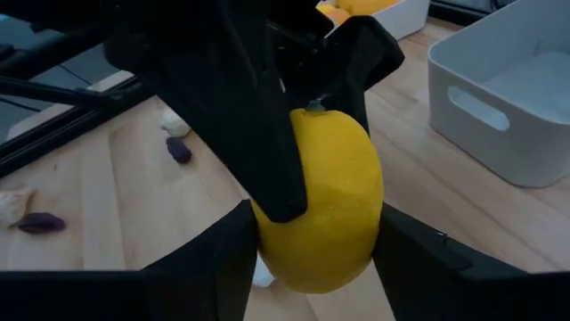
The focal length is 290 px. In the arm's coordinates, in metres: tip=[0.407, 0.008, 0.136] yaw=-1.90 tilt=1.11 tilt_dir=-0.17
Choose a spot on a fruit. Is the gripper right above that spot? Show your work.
Fruit: at (370, 214)
Spot straight below the gripper: (315, 212)
Error right in the picture ≈ 0.019 m
Error up in the picture ≈ -0.010 m
Picture right, in the arm's axes = (cos(yaw), sin(yaw)) = (cos(-1.90), sin(-1.90)) = (-0.323, -0.946)
Picture up, in the arm's axes = (-sin(yaw), cos(yaw)) = (0.946, -0.323)
Move = error right × picture right + error up × picture up = 0.019 × (-0.323, -0.946) + (-0.010) × (0.946, -0.323) = (-0.016, -0.015) m
Goal = tip + move = (0.407, 0.008) + (-0.016, -0.015) = (0.391, -0.007) m
Distance to move = √((-0.016)² + (-0.015)²) = 0.022 m
Lined up (within 0.02 m)? 0.022 ≥ 0.02, so no
